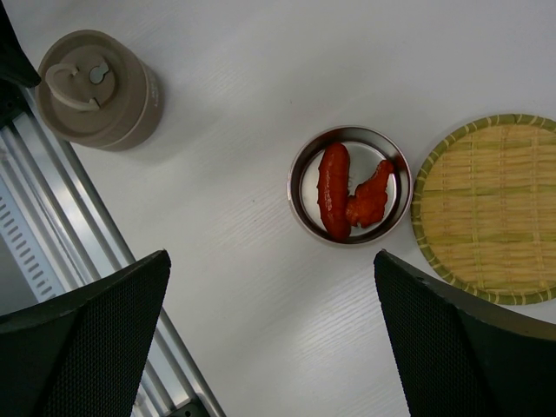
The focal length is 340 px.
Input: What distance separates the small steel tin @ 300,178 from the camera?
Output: About 35.7 cm
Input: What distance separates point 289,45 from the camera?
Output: About 37.2 cm
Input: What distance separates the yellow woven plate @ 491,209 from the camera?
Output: About 33.0 cm
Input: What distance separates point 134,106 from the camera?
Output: About 34.3 cm
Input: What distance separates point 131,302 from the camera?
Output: About 11.2 cm
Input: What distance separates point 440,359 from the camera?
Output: About 9.2 cm
